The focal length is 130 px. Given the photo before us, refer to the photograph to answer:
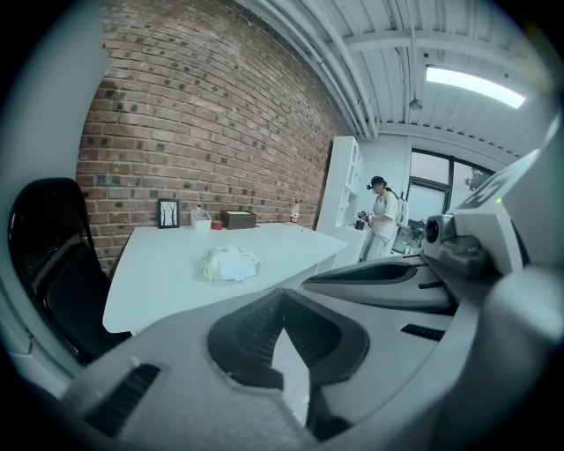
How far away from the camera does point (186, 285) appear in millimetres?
275

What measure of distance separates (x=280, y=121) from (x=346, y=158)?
0.947 m

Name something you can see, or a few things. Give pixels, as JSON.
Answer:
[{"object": "person", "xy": [381, 220]}]

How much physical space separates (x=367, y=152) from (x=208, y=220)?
3007 millimetres

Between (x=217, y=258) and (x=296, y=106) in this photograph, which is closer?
(x=217, y=258)

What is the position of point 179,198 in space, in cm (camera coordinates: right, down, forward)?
(-54.4, -13.4, 59.9)

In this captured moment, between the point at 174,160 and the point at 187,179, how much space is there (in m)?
0.116

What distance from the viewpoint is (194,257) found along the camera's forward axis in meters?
0.399

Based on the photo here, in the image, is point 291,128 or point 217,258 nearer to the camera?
point 217,258

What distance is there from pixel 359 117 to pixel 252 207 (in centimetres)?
224.1

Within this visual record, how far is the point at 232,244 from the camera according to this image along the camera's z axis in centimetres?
57.1

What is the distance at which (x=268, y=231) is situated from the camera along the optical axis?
0.879 meters

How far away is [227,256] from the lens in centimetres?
33.6

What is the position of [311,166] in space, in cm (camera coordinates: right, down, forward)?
(32.6, -63.9, 138.2)

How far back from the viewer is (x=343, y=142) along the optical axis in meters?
1.437

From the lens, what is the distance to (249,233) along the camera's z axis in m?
0.755

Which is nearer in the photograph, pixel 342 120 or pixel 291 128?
pixel 291 128

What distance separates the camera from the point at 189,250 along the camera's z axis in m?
0.432
